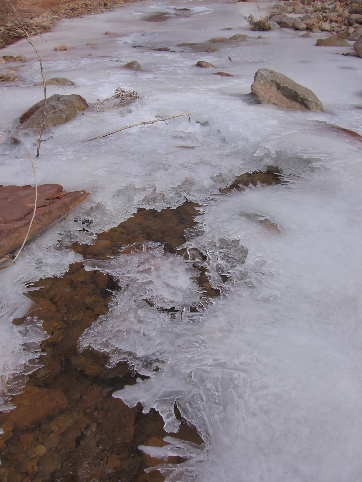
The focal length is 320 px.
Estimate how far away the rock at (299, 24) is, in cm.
745.3
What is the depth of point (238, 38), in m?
6.547
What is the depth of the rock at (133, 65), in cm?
461.3
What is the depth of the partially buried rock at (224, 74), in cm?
441.0
